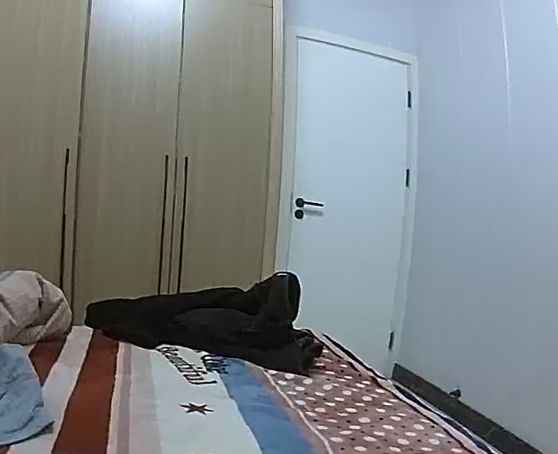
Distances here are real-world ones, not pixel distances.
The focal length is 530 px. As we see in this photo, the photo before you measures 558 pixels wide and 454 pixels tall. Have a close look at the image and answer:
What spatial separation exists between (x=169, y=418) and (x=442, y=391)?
2.248 m

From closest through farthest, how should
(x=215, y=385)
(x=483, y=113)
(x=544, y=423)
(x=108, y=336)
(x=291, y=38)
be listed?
(x=215, y=385) < (x=108, y=336) < (x=544, y=423) < (x=483, y=113) < (x=291, y=38)

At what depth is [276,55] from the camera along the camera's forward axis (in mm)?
2364

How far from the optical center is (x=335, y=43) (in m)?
3.051

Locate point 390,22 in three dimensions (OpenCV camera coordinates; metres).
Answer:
(0.773, -1.322, 3.167)

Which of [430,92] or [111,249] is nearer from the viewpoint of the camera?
[111,249]

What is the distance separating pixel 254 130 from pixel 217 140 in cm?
17.3

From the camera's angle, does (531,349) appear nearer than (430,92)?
Yes

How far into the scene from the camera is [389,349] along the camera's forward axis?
320.4cm

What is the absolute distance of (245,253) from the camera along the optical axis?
2.327 meters

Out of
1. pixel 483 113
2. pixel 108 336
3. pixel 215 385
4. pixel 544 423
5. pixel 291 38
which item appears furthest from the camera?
pixel 291 38

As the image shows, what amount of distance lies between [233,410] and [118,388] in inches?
8.61

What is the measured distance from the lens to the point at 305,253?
9.891 ft

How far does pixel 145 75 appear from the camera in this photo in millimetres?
2181

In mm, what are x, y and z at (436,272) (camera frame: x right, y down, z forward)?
(904, 217, 2919)

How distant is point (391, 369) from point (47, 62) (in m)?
2.588

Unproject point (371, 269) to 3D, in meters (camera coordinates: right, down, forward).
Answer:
(0.557, 0.233, 3.143)

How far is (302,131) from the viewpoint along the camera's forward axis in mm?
2996

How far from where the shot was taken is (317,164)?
9.926 feet

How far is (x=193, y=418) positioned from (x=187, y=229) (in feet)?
4.977

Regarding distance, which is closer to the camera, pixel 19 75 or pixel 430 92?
pixel 19 75

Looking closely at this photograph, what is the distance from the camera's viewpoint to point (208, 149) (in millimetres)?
2269

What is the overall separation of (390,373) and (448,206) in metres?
1.114
